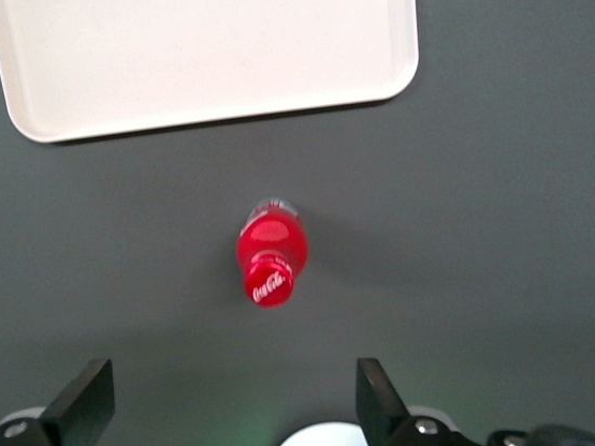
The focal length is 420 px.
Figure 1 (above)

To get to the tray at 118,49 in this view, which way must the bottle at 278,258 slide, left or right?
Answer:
left
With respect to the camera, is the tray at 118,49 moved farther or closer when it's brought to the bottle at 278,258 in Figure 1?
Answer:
closer
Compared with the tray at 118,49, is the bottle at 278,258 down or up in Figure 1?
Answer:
down
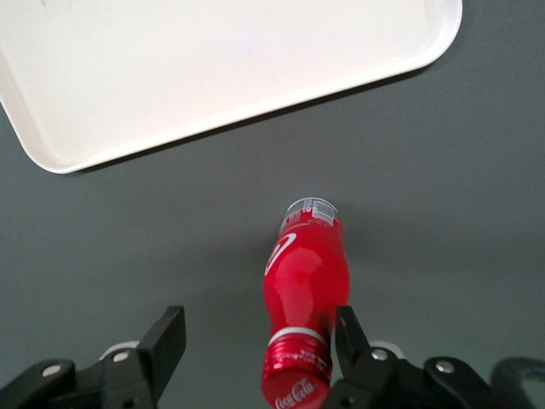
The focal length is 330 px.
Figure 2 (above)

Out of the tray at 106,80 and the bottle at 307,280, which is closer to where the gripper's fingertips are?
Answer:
bottle
